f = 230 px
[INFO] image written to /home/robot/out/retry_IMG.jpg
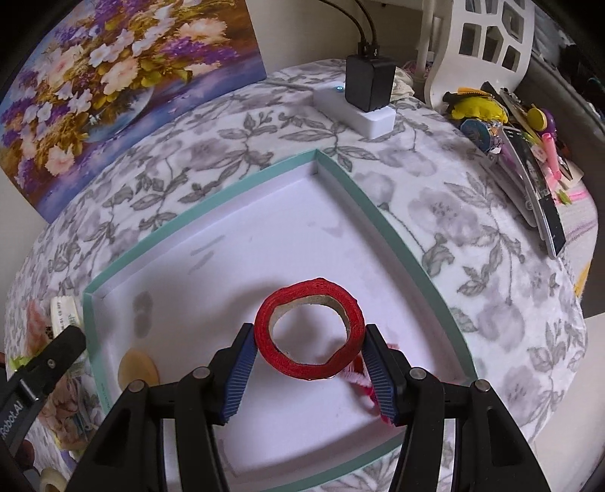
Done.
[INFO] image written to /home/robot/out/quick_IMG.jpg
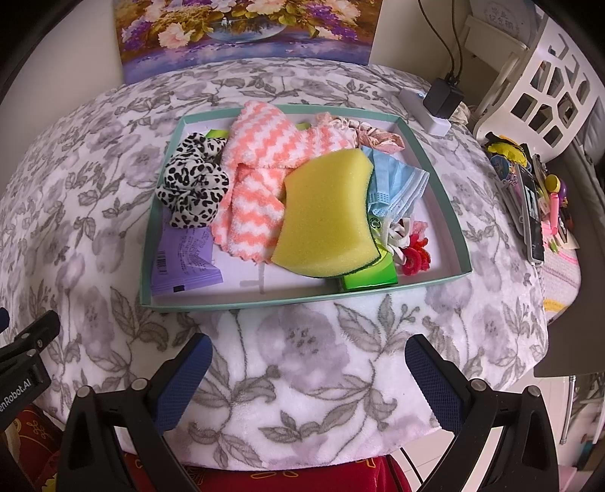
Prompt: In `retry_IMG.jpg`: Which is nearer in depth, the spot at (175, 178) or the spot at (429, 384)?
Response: The spot at (429, 384).

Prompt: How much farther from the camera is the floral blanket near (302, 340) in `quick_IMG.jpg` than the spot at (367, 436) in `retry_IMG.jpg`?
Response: 0.045 metres.

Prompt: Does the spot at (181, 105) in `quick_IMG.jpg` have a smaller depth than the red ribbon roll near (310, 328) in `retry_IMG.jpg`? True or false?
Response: False.

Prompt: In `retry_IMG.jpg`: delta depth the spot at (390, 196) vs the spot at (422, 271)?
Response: Approx. 0.058 metres.

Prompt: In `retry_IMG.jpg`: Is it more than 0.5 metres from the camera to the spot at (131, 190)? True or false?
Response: False.

